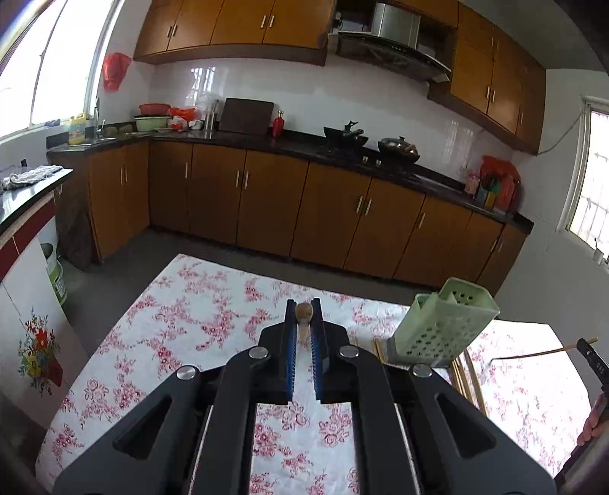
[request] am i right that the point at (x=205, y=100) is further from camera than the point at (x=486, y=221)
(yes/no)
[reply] yes
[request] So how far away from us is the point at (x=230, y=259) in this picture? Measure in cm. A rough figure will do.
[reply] Around 153 cm.
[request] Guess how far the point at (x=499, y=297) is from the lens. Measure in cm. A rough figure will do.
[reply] Estimated at 155 cm.
